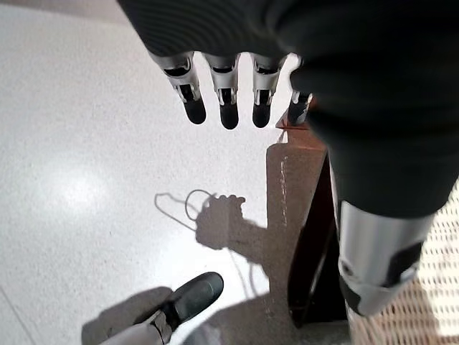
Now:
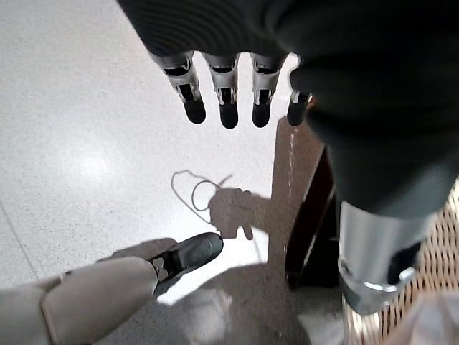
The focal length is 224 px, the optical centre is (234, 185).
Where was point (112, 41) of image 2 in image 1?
[95, 82]
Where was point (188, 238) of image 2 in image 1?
[187, 283]
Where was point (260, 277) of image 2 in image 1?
[264, 314]
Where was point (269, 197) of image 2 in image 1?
[265, 227]
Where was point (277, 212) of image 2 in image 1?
[275, 243]
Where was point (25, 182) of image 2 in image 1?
[12, 238]
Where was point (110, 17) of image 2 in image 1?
[92, 58]
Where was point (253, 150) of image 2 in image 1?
[245, 182]
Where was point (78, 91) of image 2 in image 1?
[63, 137]
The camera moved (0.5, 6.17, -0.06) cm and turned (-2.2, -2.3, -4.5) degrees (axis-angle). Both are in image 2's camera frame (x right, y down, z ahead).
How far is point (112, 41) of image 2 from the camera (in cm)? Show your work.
Same point in image 1: (95, 82)
Lens distortion: small
Without the rotation = (95, 82) rotated by (2.2, 2.3, 4.5) degrees = (113, 64)
Parallax in y = 64 - 41 = 23 px
Pixels from centre = 64 - 185 = -121 px
Depth = (focal length * move down - pixels from centre * move ahead) / parallax = (224 * 6.17 - (-121) * (-0.06)) / 23 = (1382.08 - 7.26) / 23 = 1374.82 / 23 = 59.8 cm
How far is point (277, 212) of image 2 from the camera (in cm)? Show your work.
Same point in image 1: (275, 243)
Lens distortion: small
Without the rotation = (275, 243) rotated by (2.2, 2.3, 4.5) degrees = (280, 238)
Parallax in y = 238 - 212 = 26 px
Pixels from centre = 238 - 185 = 53 px
Depth = (focal length * move down - pixels from centre * move ahead) / parallax = (224 * 6.17 - 53 * (-0.06)) / 26 = (1382.08 - (-3.18)) / 26 = 1385.26 / 26 = 53.3 cm
